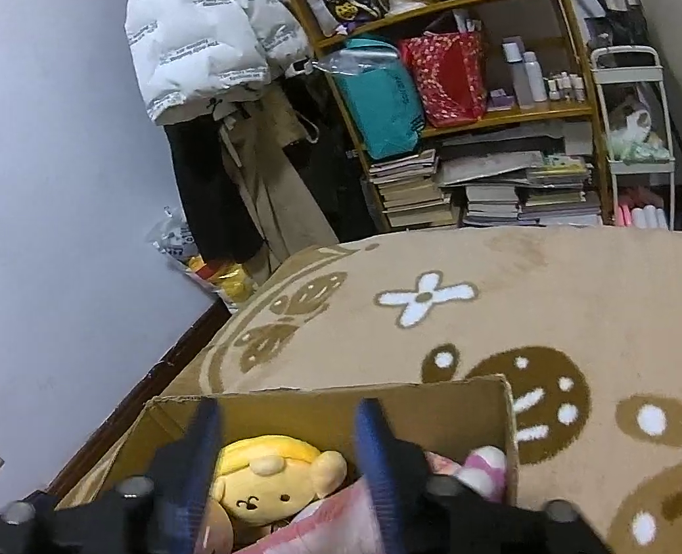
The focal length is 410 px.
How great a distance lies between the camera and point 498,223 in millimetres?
1103

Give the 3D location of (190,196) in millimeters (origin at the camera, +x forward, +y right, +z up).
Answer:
(1069, -417, 231)

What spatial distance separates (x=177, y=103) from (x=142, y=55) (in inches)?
6.61

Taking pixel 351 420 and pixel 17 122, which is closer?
pixel 351 420

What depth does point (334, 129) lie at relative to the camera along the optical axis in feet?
3.956

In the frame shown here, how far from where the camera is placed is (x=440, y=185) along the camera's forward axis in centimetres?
110.4

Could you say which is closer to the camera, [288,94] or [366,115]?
[366,115]

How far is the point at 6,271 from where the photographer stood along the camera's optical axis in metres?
0.803

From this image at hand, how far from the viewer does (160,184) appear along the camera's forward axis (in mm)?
1206

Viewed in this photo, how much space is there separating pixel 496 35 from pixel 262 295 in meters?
0.991

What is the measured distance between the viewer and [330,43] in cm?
96.6

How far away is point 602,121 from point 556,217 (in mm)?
317

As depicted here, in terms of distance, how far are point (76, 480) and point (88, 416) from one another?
21.1cm

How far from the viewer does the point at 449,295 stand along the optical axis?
1.405 ft

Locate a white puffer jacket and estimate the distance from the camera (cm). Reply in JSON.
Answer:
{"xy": [205, 14], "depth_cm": 73.6}

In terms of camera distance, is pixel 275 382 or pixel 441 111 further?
pixel 441 111

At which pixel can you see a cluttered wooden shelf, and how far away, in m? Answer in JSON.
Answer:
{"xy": [475, 93], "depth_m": 0.942}

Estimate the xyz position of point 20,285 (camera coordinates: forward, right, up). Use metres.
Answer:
(0.835, -0.849, -0.007)

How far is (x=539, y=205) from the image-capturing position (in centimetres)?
105.5
